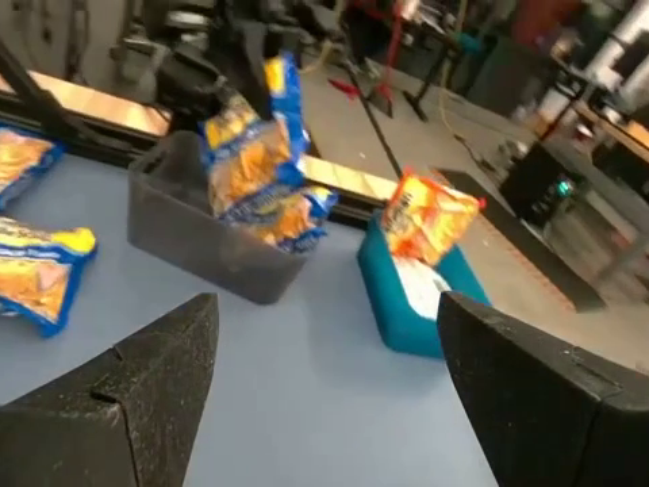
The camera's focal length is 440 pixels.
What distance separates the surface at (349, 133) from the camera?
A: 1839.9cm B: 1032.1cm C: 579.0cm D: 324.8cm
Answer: D
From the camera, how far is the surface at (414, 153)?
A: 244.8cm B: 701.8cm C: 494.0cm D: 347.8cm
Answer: D
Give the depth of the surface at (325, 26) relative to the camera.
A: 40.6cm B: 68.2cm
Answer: A
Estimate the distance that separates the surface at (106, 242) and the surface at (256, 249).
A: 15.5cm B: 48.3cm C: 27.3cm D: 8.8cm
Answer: A
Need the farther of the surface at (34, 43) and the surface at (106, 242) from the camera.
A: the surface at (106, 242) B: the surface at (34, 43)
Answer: B
